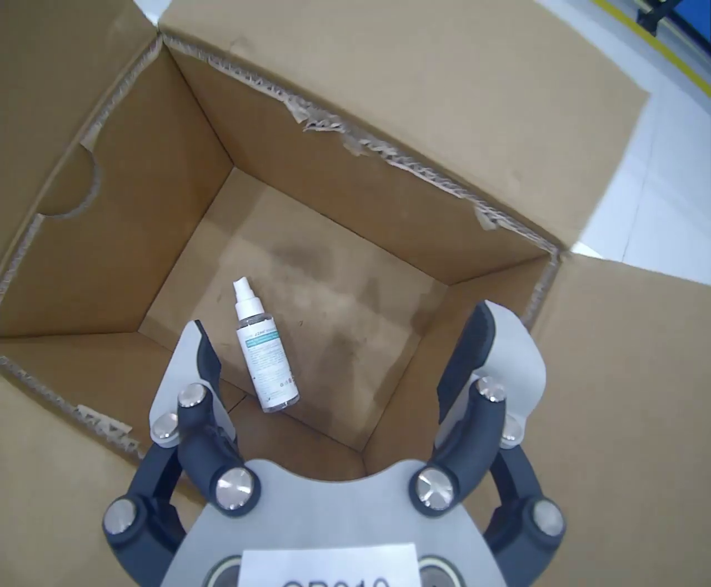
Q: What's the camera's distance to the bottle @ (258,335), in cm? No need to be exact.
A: 26 cm.
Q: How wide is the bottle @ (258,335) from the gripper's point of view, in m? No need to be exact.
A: 0.04 m.
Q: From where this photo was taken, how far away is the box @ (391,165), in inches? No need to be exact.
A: 7 in.
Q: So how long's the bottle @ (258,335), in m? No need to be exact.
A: 0.14 m.
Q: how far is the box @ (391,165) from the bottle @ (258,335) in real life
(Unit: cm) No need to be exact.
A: 19 cm.
